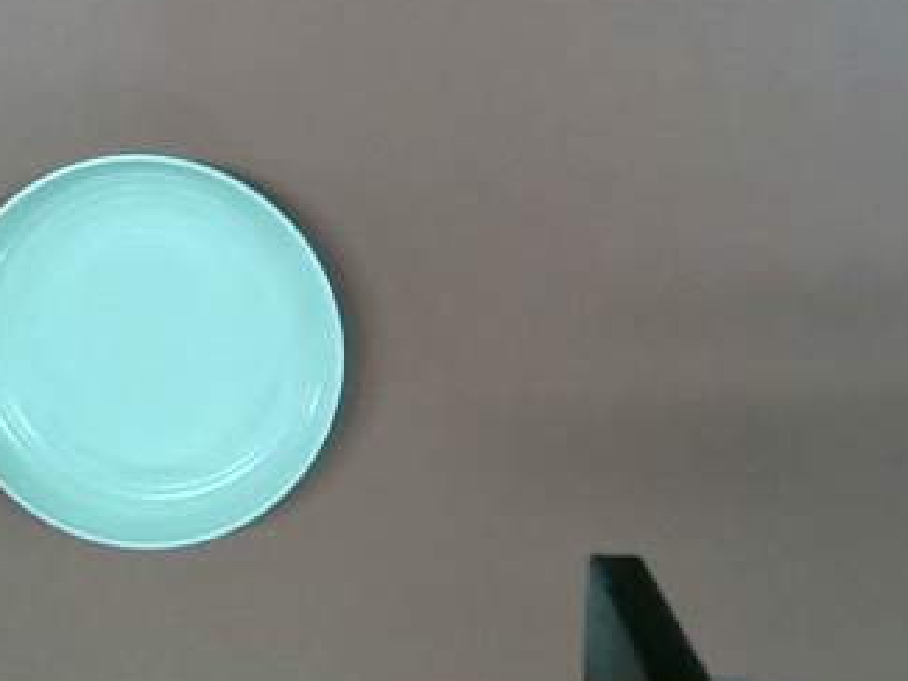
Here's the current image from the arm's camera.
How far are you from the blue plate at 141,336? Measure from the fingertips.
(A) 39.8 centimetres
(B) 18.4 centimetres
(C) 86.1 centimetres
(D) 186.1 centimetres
(A)
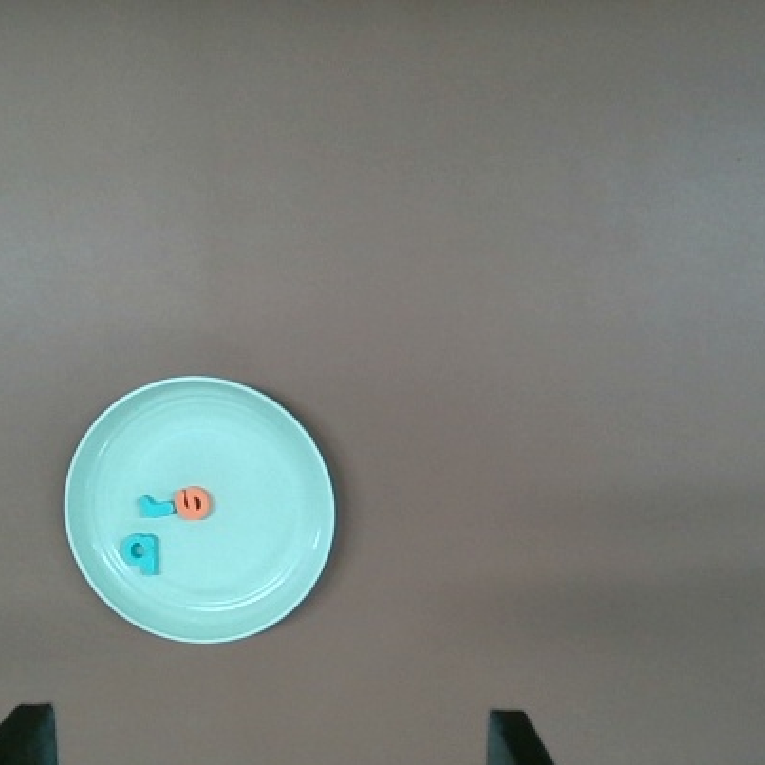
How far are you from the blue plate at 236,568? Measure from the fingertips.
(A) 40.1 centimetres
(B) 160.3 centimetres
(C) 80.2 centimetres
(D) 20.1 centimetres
(A)
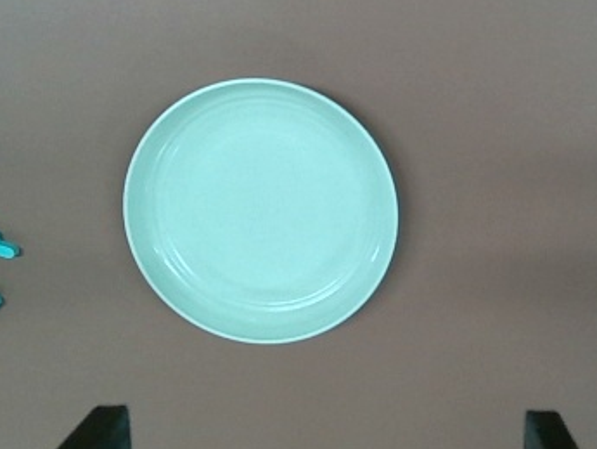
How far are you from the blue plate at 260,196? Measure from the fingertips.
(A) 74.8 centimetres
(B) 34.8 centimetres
(B)
